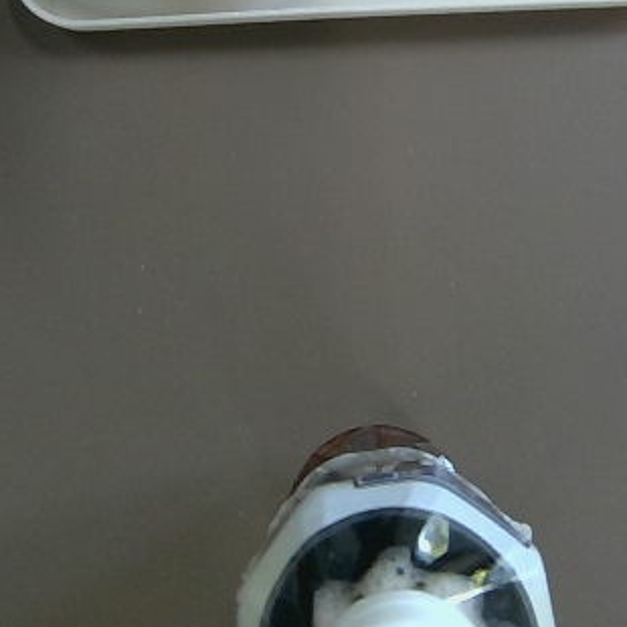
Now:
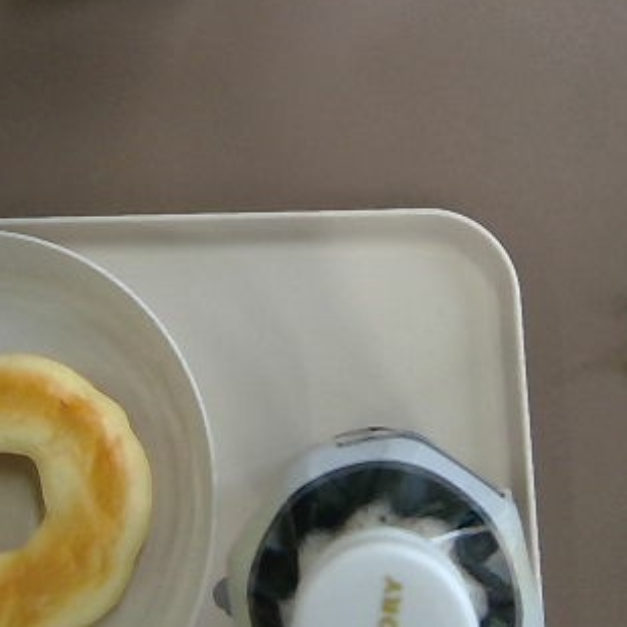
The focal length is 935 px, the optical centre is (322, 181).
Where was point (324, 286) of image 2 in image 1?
out of view
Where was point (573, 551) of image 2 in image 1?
out of view
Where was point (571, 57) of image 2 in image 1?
out of view
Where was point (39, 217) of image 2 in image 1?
out of view
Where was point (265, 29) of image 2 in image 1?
out of view
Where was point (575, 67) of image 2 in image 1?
out of view
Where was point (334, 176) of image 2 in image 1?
out of view
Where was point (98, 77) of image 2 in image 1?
out of view
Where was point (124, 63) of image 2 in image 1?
out of view
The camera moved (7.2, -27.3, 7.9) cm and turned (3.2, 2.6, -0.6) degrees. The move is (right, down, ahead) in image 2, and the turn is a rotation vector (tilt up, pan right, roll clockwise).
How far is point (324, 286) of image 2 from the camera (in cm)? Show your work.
In image 1: out of view, so can't triangulate
Depth ≈ 36.9 cm
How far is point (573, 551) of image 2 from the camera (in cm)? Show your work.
In image 1: out of view, so can't triangulate
Depth ≈ 34.3 cm
